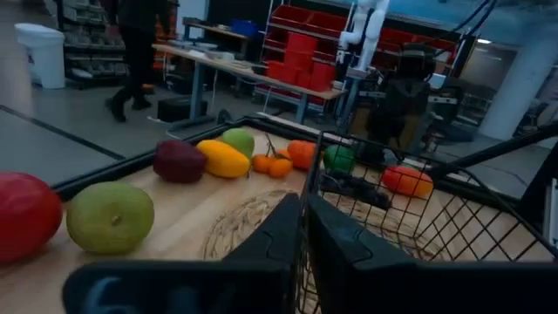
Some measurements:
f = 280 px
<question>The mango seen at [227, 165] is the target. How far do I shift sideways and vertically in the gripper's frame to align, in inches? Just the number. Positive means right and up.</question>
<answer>[-4.0, -4.6]</answer>
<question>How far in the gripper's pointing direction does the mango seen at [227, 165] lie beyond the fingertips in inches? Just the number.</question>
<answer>13.7</answer>
